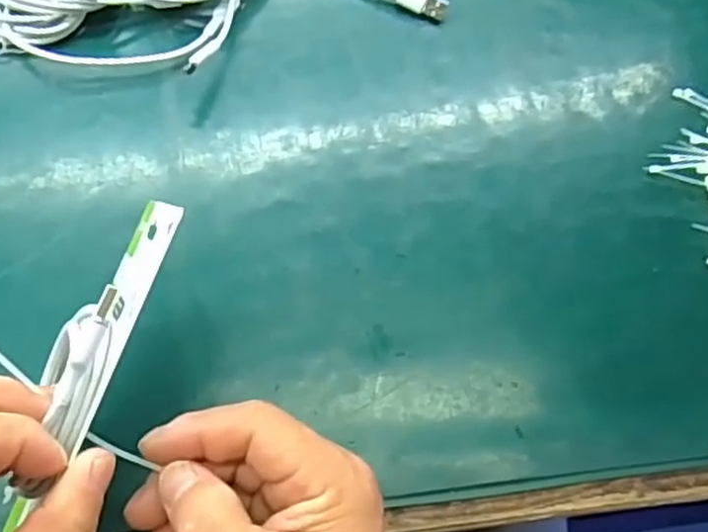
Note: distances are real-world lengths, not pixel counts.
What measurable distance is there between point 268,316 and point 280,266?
0.03 metres

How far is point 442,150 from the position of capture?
1.420 ft

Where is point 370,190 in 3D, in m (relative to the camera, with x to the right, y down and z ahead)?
(0.009, -0.044, 0.420)

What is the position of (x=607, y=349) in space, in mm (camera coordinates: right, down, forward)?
(132, 43, 401)

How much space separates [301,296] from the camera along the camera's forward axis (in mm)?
398

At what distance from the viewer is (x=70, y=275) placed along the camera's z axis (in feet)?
1.28

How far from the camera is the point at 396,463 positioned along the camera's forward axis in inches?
14.57

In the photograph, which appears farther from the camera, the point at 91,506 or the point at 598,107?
the point at 598,107

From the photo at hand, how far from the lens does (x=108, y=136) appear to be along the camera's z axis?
0.42m

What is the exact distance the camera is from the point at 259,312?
15.44 inches

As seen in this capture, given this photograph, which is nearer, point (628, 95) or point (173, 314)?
point (173, 314)

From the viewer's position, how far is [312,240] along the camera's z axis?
0.41m

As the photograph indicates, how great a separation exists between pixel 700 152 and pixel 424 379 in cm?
20.9

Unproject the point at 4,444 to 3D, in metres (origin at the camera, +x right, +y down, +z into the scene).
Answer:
(-0.116, 0.059, 0.231)

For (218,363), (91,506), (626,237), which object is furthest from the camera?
(626,237)

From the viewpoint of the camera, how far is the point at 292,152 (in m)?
0.42

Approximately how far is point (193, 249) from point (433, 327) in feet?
0.46

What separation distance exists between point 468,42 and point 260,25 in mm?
134

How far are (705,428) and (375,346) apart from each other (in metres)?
0.17

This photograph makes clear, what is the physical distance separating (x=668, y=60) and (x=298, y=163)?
236 mm

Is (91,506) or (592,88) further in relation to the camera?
(592,88)

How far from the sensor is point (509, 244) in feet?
1.37

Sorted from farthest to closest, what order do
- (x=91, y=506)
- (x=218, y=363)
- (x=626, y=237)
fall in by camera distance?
1. (x=626, y=237)
2. (x=218, y=363)
3. (x=91, y=506)
